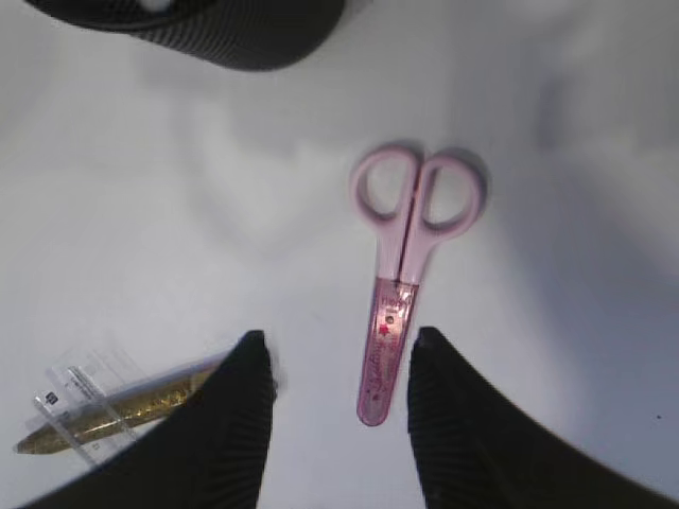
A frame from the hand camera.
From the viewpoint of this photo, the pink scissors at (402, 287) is 22.1 cm away.
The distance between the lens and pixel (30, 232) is 23.9 cm.
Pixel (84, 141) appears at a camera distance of 22.7 cm.
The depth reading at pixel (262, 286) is 23.1 cm.
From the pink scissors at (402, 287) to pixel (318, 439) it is 8.4 cm.
